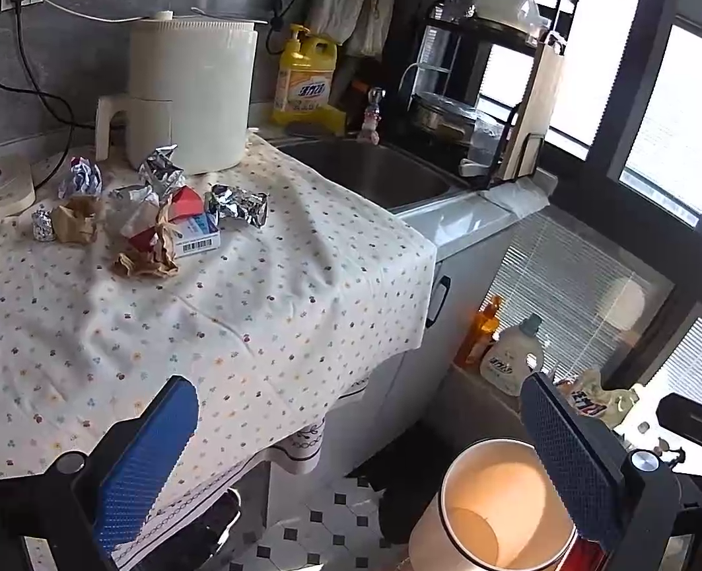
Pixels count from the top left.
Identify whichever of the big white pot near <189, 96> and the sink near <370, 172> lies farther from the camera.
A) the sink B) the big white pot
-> A
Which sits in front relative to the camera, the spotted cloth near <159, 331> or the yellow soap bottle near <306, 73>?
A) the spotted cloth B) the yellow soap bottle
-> A
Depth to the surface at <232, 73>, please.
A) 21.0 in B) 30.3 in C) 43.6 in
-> A
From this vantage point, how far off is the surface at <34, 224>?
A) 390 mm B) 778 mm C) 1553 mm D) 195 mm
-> A
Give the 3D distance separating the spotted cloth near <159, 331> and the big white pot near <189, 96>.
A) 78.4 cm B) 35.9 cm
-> B
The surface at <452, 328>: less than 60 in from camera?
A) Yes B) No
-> A
